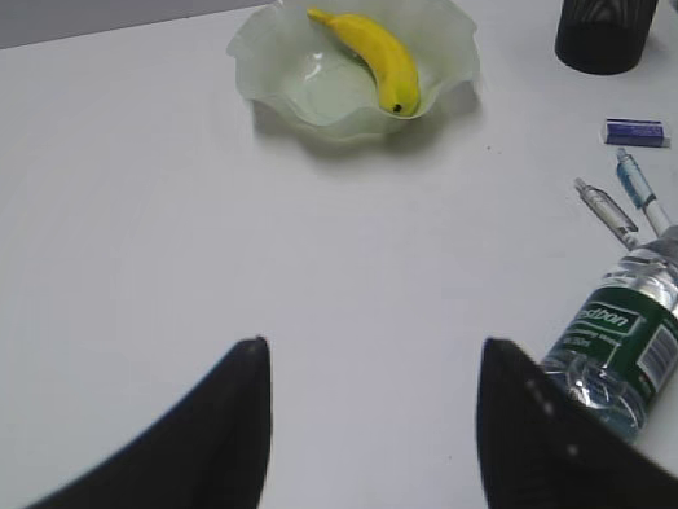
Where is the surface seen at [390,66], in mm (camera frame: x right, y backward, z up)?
(42, -517, 155)

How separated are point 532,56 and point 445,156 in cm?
16.2

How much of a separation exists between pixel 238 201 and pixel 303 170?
2.29 inches

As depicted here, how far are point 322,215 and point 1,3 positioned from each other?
40.8 centimetres

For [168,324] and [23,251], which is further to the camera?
[23,251]

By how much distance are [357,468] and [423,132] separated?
28.4 centimetres

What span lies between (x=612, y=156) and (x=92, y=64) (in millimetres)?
489

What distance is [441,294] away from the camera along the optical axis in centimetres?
42.6

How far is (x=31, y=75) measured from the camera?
62.0cm

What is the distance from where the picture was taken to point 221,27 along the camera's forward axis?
0.654m

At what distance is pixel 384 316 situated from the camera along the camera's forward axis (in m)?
0.419

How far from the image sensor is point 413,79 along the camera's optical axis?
1.657 feet

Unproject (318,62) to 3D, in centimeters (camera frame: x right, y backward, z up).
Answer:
(-1.9, -59.2, 18.1)

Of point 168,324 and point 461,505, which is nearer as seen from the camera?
point 461,505

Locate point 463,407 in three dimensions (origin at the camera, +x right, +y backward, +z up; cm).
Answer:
(7.3, -37.6, -8.9)

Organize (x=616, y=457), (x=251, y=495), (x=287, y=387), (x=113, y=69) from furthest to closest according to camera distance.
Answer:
(x=113, y=69), (x=287, y=387), (x=251, y=495), (x=616, y=457)

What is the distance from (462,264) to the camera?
44.0 centimetres

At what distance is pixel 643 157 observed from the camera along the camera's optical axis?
19.44 inches

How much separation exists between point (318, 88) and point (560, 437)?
1.715ft

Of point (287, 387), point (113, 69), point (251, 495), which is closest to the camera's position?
point (251, 495)

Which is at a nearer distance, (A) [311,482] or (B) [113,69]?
(A) [311,482]

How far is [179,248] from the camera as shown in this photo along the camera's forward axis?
0.468 m

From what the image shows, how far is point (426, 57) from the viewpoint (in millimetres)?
567
